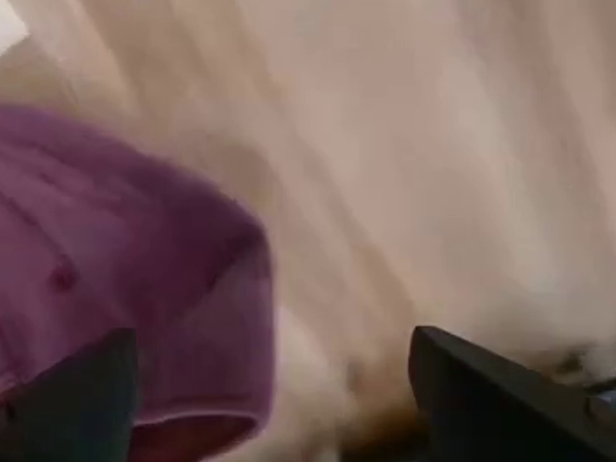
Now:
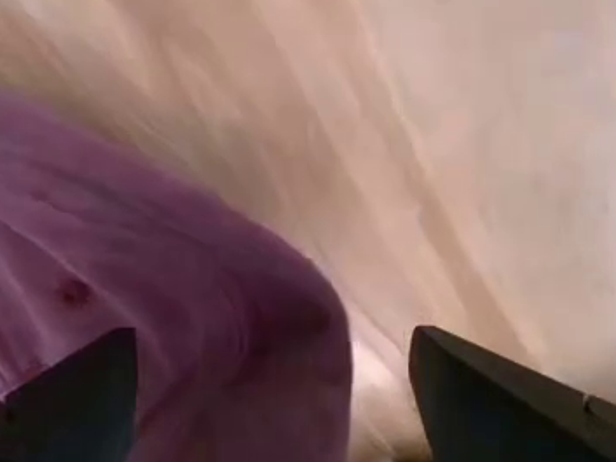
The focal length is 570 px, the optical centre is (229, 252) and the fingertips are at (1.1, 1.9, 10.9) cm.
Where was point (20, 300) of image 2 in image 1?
[19, 288]
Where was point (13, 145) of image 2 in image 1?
[31, 137]
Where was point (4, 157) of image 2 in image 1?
[24, 147]
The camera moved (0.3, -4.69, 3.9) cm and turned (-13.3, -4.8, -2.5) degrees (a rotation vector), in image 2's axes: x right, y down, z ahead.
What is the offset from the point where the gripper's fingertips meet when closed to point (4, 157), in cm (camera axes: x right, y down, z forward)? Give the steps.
Match in image 1: (24, 147)
Lens distortion: small
Corrected for the turn = (24, 147) rotated by (13.3, 4.8, 2.5) degrees = (71, -2)
Parallax in y = -2 − 157 = -159 px
Pixels from centre = -2 − 252 = -254 px
Depth = (focal length × move down − pixels from centre × move ahead) ÷ parallax = (570 × (-4.69) − (-254) × 3.9) ÷ (-159) = (-2673.3 − (-990.6)) ÷ (-159) = -1682.7 ÷ (-159) = 10.6 cm
Right of the camera = (x − centre x) × depth ÷ focal length = (4 − 229) × 10.6 ÷ 570 = -4.2 cm
Down from the camera = (y − centre y) × depth ÷ focal length = (157 − 252) × 10.6 ÷ 570 = -1.8 cm
From the fingertips = (right, down, depth) − fingertips = (-4.2, -1.8, 10.6) − (1.1, 1.9, 10.9) = (-5.3, -3.7, -0.3) cm
If I closed now, would that point be between the fingertips? no
